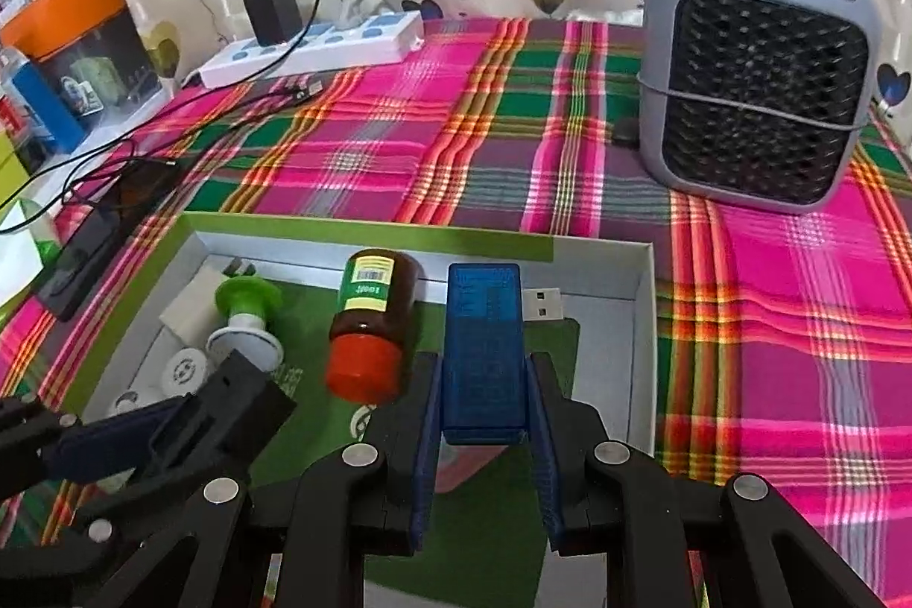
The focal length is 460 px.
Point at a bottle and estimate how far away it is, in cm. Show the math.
Location: (376, 297)
Endpoints: (333, 319), (407, 332)
Size in pixels = sqrt((407 - 333)^2 + (332 - 319)^2) = 75 px
Real size ≈ 2.8 cm
Depth = focal length * real size / size in pixels = 460 * 2.8 / 75 = 17.2 cm
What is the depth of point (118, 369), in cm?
17.3
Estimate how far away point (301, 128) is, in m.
0.321
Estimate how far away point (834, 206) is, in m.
0.210
